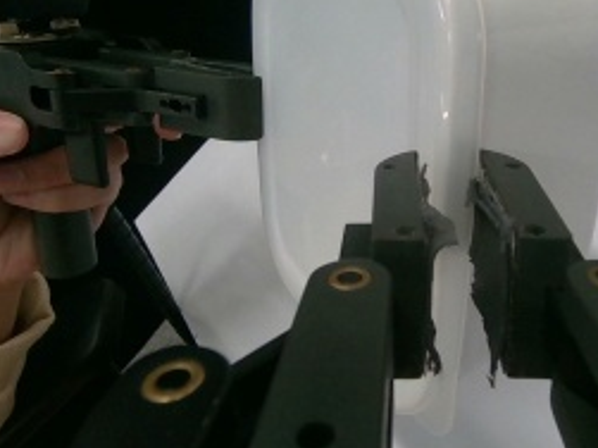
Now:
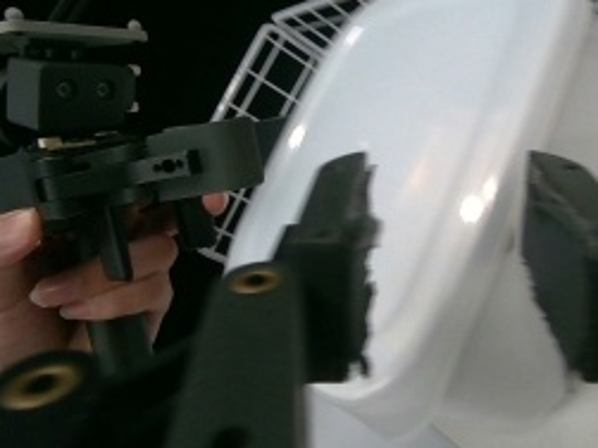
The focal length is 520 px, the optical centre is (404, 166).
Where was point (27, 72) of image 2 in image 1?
moved
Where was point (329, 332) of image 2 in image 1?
on the gripper
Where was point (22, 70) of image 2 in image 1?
moved
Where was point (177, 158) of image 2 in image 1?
moved
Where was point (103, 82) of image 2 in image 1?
moved
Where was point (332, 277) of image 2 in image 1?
on the gripper
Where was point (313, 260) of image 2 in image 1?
on the gripper
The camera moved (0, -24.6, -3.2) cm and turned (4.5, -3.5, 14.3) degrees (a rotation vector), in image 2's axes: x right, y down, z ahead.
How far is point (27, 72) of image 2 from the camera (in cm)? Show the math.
In image 1: it moved, so can't triangulate
Depth ≈ 21.9 cm
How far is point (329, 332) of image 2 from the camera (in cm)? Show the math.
In image 1: it moves with the camera, so can't triangulate
Depth ≈ 7.4 cm
